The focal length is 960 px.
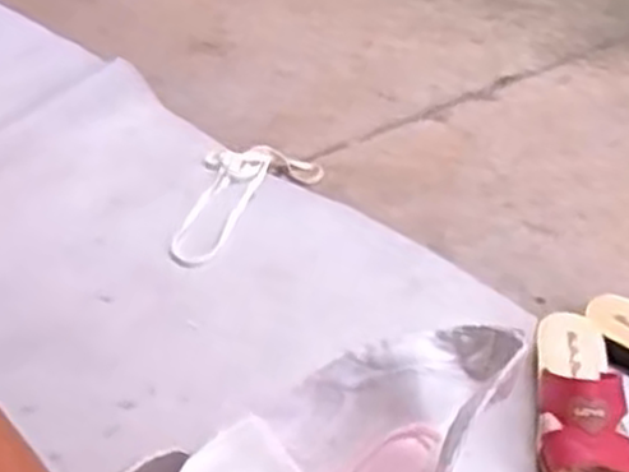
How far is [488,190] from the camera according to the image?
1.21 meters

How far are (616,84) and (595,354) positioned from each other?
55.8cm

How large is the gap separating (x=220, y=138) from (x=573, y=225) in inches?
18.34

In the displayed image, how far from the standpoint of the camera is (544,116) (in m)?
1.34

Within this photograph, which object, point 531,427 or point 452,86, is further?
point 452,86

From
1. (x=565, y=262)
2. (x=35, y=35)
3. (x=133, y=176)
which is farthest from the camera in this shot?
(x=35, y=35)

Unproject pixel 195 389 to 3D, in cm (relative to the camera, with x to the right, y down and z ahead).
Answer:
(-12.2, 15.7, 98.8)

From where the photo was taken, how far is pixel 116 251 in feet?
3.73

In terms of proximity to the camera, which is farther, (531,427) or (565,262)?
(565,262)

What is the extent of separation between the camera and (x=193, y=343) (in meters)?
1.03

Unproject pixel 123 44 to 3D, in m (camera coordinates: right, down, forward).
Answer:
(-0.300, -0.301, 1.485)

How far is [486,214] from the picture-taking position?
1.19m

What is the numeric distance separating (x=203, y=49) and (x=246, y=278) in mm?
537

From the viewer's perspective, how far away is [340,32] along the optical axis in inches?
60.27

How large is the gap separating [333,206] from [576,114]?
387mm

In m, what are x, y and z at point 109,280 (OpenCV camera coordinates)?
(-0.236, 0.051, 1.097)

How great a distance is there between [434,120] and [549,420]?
0.54m

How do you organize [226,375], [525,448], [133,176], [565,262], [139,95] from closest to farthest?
[525,448] < [226,375] < [565,262] < [133,176] < [139,95]

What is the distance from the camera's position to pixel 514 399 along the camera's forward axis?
901mm

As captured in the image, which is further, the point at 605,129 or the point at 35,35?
the point at 35,35

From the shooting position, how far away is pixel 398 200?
119.9cm

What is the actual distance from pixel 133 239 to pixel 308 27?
0.55m

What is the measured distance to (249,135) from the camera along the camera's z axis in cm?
129.1
